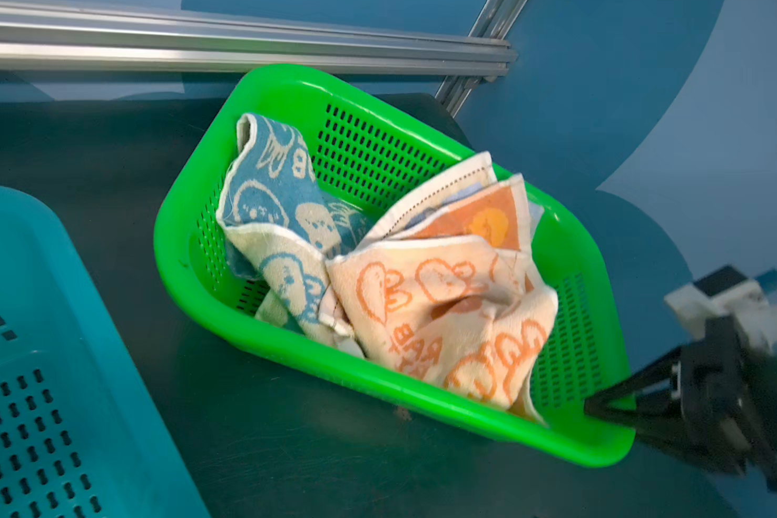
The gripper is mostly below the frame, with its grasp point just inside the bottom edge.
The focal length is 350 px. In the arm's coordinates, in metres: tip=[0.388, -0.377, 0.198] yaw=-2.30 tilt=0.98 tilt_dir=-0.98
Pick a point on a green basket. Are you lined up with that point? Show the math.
Green basket: pixel (376, 151)
Going straight down, the gripper lands at: (252, 511)
Gap right in the image ≈ 0.078 m
Gap up in the image ≈ 0.291 m
Image right, in the arm's axes = (cos(yaw), sin(yaw)) = (cos(-2.30), sin(-2.30)) = (-0.666, -0.746)
Image up, in the arm's axes = (-sin(yaw), cos(yaw)) = (0.746, -0.666)
Move = gap right * image right + gap up * image up = 0.078 * (-0.666, -0.746) + 0.291 * (0.746, -0.666) = (0.165, -0.252) m
Goal = tip + move = (0.388, -0.377) + (0.165, -0.252) = (0.553, -0.629) m
Distance to move = sqrt(0.165^2 + (-0.252)^2) = 0.301 m
Lined up (within 0.02 m)? 0.301 >= 0.02, so no
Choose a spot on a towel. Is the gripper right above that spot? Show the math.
Towel: pixel (443, 294)
Going straight down, the gripper lands at: (252, 511)
Gap right in the image ≈ 0.128 m
Gap up in the image ≈ 0.146 m
Image right, in the arm's axes = (cos(yaw), sin(yaw)) = (cos(-2.30), sin(-2.30)) = (-0.666, -0.746)
Image up, in the arm's axes = (-sin(yaw), cos(yaw)) = (0.746, -0.666)
Move = gap right * image right + gap up * image up = 0.128 * (-0.666, -0.746) + 0.146 * (0.746, -0.666) = (0.024, -0.193) m
Goal = tip + move = (0.388, -0.377) + (0.024, -0.193) = (0.412, -0.570) m
Distance to move = sqrt(0.024^2 + (-0.193)^2) = 0.194 m
Lined up (within 0.02 m)? 0.194 >= 0.02, so no
